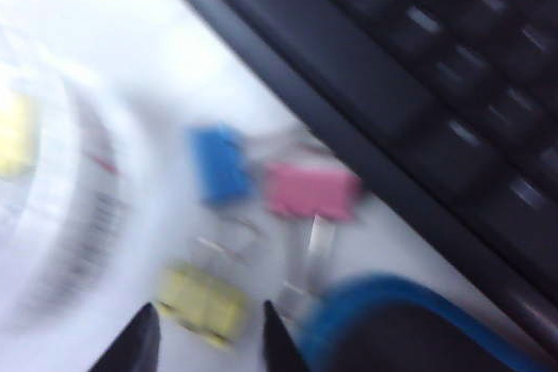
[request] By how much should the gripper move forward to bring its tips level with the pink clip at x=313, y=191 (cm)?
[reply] 5.7 cm.
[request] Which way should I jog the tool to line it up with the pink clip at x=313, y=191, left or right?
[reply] Right.
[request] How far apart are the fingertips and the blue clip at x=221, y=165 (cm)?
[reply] 6.6 cm.
